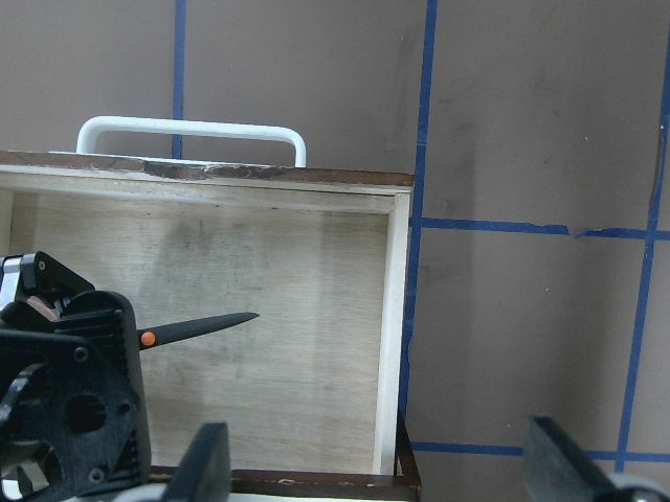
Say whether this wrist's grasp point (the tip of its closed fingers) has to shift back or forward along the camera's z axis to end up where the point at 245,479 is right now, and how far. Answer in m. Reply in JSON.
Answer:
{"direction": "forward", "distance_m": 0.146}

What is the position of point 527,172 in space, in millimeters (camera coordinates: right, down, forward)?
(184, -75, 480)

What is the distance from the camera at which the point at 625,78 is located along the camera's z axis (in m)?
0.469

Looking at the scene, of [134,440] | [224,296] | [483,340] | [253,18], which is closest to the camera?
[134,440]

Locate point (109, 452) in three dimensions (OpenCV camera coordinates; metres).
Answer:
(-0.088, 0.078, 0.183)

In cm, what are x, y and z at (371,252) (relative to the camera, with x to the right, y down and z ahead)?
(2.3, 0.4, 37.8)

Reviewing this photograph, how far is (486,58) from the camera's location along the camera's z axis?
0.468 meters

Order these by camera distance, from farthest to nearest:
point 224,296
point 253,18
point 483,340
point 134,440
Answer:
point 483,340, point 253,18, point 224,296, point 134,440

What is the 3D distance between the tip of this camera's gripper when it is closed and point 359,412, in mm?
224

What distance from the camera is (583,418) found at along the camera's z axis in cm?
50.7

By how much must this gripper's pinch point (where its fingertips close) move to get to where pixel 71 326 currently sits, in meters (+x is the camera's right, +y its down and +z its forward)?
(-0.117, -0.029, 0.031)

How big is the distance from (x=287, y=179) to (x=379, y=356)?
153 millimetres

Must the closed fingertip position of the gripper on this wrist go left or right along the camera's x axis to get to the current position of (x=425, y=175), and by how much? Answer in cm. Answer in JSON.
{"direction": "right", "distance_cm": 7.3}

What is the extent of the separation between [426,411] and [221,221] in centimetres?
29.6

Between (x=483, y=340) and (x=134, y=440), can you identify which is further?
(x=483, y=340)

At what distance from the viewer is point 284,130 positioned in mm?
348

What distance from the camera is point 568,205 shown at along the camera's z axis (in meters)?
0.483

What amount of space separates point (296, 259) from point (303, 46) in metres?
0.226

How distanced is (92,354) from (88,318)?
0.060 feet

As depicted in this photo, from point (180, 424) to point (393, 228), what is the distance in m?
0.221

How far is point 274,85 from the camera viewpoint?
0.473 meters

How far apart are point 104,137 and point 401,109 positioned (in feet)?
0.969

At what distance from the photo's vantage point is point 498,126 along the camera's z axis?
0.475 metres

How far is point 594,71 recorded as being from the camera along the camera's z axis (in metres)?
0.469

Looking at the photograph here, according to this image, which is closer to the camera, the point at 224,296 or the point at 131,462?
the point at 131,462

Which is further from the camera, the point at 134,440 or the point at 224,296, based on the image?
the point at 224,296

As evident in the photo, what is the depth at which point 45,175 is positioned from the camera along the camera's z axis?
33.5cm
